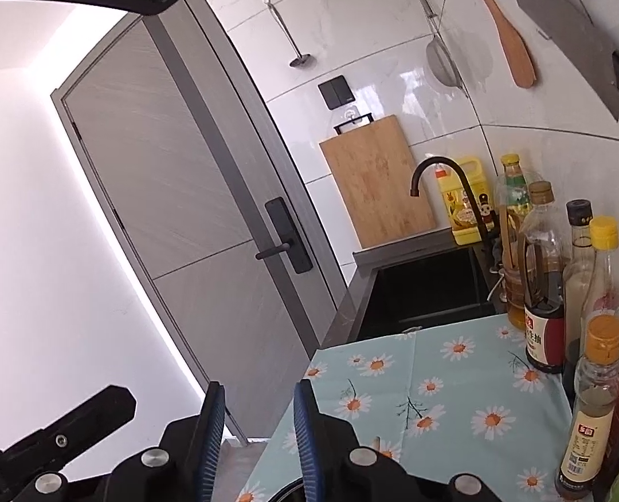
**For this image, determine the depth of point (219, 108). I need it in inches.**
around 45.4 in

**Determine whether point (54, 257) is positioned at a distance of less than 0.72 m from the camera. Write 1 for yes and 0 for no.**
0

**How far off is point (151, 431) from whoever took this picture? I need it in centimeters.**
around 136.9 cm

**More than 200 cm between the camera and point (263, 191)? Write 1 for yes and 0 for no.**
0

